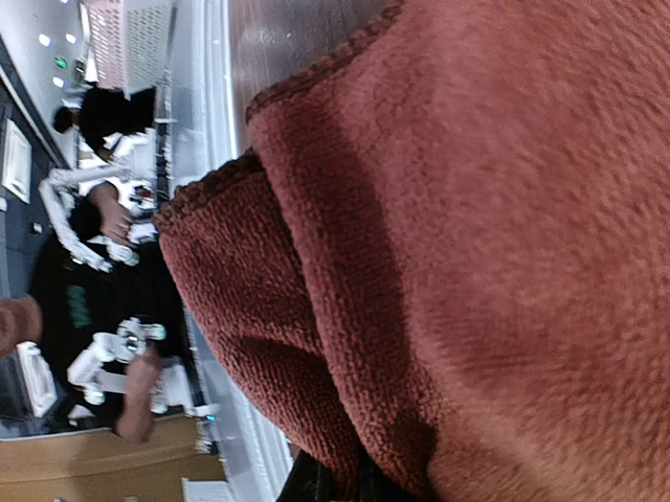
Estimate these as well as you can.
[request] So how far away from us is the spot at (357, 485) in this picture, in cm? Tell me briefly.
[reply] Measured from the camera, the spot at (357, 485) is 6.7 centimeters away.
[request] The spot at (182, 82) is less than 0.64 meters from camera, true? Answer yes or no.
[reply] Yes.
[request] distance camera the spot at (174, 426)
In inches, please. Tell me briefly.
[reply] Along the camera's viewing axis, the spot at (174, 426) is 83.4 inches out.
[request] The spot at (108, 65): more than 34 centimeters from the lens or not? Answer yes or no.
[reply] Yes.
